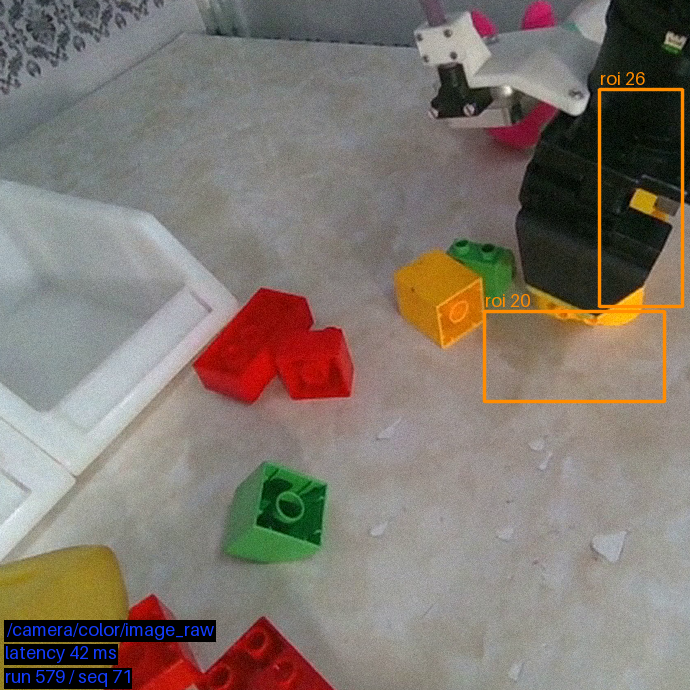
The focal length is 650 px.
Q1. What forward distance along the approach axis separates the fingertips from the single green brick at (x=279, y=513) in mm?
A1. 140 mm.

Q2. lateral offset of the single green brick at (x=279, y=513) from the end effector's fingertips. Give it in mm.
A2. 67 mm left.

